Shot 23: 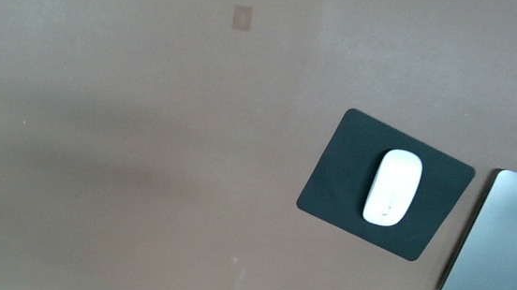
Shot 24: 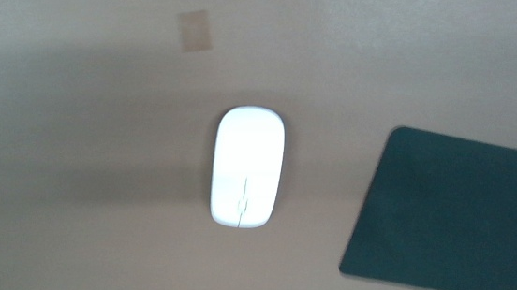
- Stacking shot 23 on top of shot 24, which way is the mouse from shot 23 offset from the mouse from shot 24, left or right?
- Right
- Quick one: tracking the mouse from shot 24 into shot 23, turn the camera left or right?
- Right
